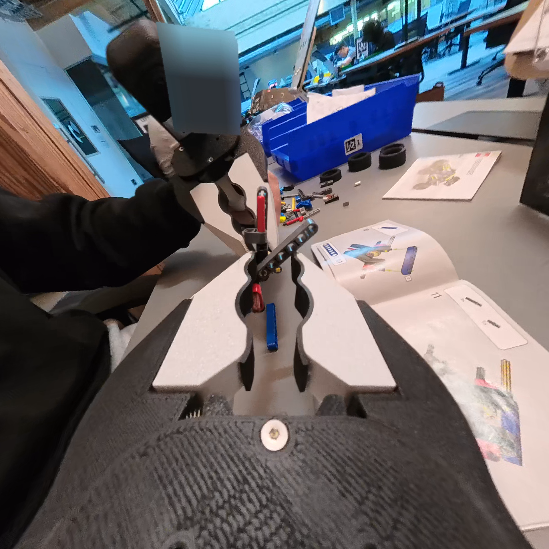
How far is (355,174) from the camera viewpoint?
449mm

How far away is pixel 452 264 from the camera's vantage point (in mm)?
197

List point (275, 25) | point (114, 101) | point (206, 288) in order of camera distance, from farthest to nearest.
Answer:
point (275, 25)
point (114, 101)
point (206, 288)

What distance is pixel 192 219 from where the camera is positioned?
0.333 m

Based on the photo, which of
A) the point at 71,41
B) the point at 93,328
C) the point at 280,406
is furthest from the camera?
the point at 71,41

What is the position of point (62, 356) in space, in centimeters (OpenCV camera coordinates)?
(-25.1, 9.7, 27.3)

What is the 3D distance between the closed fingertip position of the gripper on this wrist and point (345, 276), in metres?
0.093

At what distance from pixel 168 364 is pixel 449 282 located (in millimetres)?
222

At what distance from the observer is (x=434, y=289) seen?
0.641ft

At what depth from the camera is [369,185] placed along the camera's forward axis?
0.392 meters

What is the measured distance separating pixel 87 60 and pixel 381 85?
5.720 m

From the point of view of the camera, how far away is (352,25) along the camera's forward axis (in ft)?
14.437

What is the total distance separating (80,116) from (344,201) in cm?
539.1

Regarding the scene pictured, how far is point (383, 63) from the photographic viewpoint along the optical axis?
8.830ft

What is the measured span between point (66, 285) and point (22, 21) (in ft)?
18.896

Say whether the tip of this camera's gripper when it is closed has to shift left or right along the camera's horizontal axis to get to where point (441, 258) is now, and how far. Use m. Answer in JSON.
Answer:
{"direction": "right", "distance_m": 0.145}

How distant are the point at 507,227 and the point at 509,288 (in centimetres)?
8.5

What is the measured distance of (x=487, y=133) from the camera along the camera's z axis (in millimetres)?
385

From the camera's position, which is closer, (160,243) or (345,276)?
(345,276)

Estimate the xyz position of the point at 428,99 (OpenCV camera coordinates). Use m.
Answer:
(1.862, -2.115, 2.790)

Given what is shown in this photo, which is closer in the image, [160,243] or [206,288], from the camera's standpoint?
[206,288]

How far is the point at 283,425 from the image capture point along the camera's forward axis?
0.170 feet

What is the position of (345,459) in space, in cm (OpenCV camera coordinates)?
(1.4, 3.7, 4.6)

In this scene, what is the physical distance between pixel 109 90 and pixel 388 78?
185.73 inches

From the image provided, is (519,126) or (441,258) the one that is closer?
(441,258)

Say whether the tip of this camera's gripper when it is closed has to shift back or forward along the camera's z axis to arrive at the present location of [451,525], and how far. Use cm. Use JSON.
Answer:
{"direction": "back", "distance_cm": 11.4}

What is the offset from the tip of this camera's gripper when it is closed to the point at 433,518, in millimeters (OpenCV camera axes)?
(27, 56, -113)
